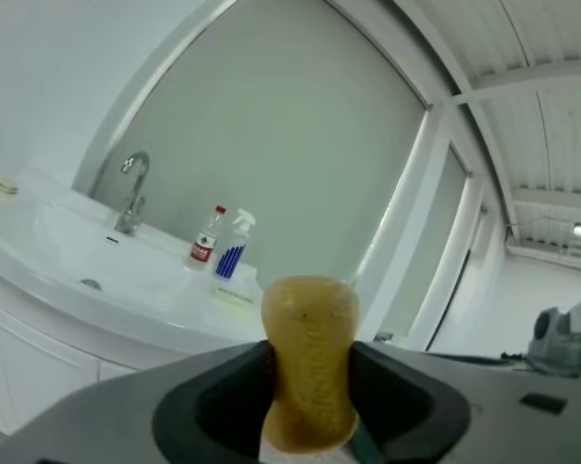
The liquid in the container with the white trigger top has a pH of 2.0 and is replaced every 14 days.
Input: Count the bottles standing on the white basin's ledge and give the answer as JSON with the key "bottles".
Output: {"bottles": 2}
Input: what is distance of the spot @ (235, 293) to the camera
In m, please.
Output: 0.60
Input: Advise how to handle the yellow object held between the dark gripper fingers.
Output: Hold it around its narrow middle with a gentle, steady grip so it doesn't slip or get dented.
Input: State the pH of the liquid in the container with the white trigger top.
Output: pH 2.0
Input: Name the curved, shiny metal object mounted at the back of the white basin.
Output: A faucet
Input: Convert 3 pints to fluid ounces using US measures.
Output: 3 US pints equal 48 US fluid ounces.
